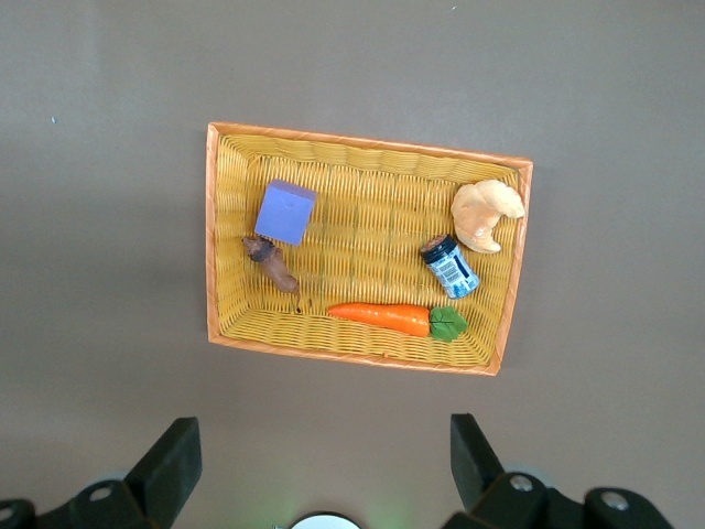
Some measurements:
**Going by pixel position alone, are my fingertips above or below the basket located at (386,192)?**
In the image, the fingertips are below the basket located at (386,192).

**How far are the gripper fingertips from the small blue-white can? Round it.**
I'd put it at 0.41 m.

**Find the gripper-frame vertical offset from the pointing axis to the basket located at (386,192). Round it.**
Move 0.11 m up.

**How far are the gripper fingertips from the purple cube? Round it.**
I'd put it at 0.39 m.

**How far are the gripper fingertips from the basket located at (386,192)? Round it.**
I'd put it at 0.45 m.

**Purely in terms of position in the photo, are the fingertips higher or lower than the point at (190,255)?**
The fingertips are lower in the photo.

